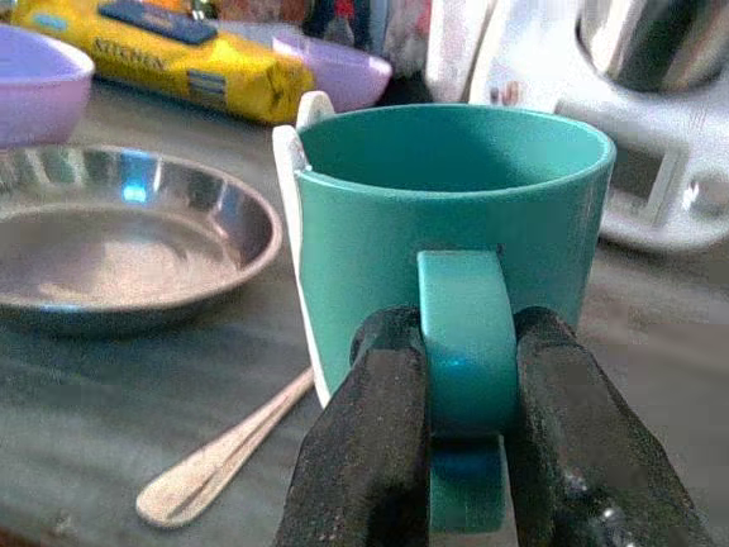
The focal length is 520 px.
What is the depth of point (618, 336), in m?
0.338
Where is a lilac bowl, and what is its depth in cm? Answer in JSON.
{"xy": [29, 117], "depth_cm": 26.6}
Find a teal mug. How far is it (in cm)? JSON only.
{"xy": [457, 212], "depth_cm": 9.2}
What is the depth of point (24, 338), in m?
0.202
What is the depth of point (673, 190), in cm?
44.7
